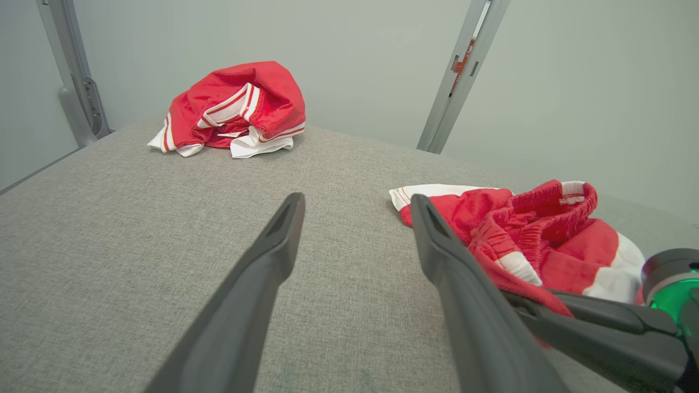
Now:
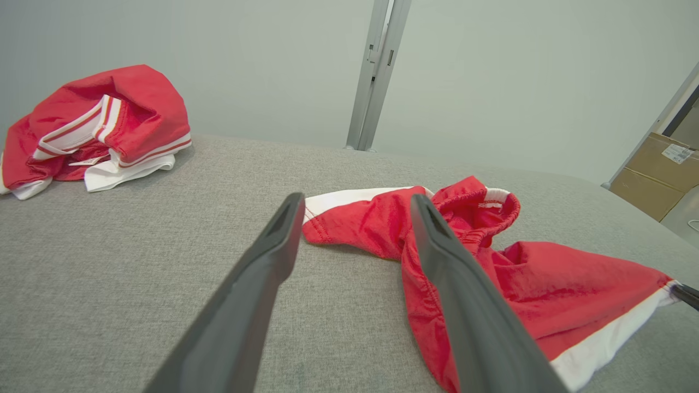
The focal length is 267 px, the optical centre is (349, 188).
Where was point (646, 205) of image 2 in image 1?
out of view
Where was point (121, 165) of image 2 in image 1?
[261, 140]
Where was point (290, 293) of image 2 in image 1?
[394, 259]
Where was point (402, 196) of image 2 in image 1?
[491, 195]
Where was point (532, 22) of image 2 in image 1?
[631, 44]
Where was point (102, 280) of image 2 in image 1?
[254, 223]
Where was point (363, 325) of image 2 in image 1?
hidden
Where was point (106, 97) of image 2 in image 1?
[248, 85]
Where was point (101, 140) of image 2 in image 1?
[246, 118]
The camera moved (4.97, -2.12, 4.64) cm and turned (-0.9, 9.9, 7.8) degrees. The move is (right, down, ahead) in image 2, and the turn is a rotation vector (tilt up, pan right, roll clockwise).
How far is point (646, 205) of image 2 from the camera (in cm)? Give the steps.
In image 1: out of view, so can't triangulate
Depth ≈ 106.5 cm
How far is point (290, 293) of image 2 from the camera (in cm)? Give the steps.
In image 1: (394, 259)
Lens distortion: small
Without the rotation = (394, 259) rotated by (0.9, -9.9, -7.8) degrees = (356, 250)
Disparity in x = 356 − 290 = 66 px
Pixels from centre = 356 − 349 = 7 px
Depth = (focal length × move right − pixels from centre × move ahead) ÷ disparity = (267 × 4.97 − 7 × 4.64) ÷ 66 = (1326.99 − 32.48) ÷ 66 = 1294.51 ÷ 66 = 19.6 cm
